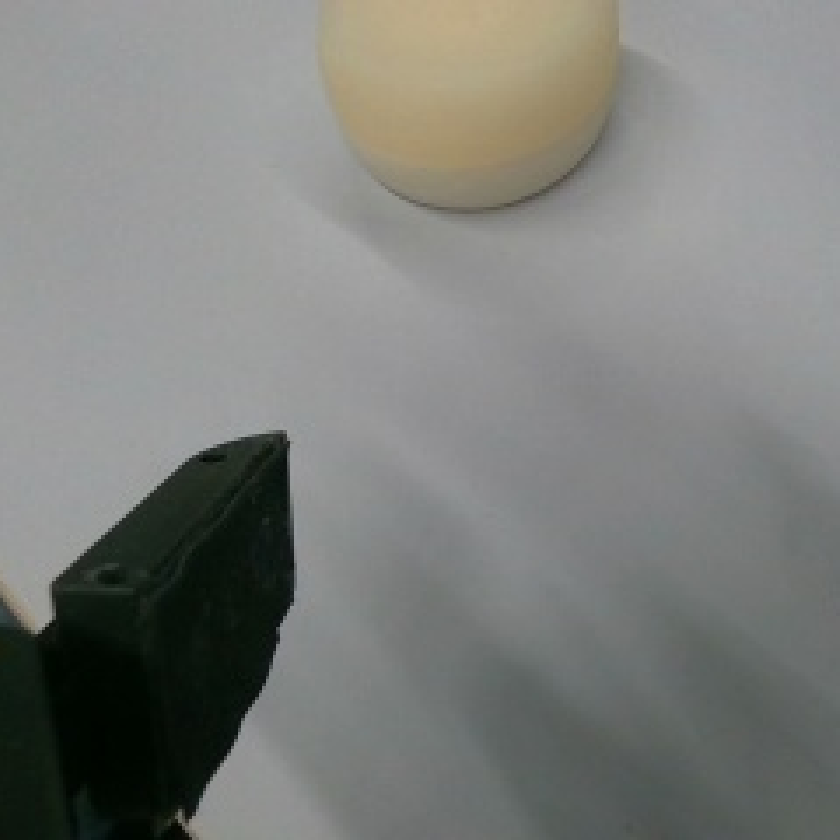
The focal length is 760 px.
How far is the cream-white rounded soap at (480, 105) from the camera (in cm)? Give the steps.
Physical span ≈ 5.8 cm
Edges: (334, 105), (607, 105)
Apparent span = 607 − 334 = 273 px
Depth = focal length × physical span / apparent span = 760 × 5.8 / 273 = 16.1 cm
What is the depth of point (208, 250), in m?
0.176
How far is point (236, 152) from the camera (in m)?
0.189
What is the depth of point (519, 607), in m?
0.132
